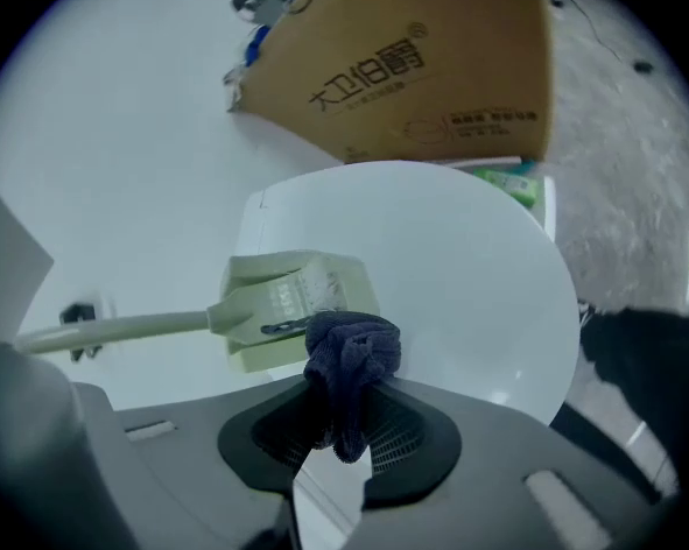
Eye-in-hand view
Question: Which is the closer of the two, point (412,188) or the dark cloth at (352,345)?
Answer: The dark cloth at (352,345)

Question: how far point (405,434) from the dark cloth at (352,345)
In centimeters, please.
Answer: Approx. 5.1 centimeters

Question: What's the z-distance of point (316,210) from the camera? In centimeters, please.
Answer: Approx. 23.0 centimeters

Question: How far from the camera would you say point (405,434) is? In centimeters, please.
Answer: Approx. 5.7 centimeters

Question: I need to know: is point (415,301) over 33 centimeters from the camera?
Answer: No

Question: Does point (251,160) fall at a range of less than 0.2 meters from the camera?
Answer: No

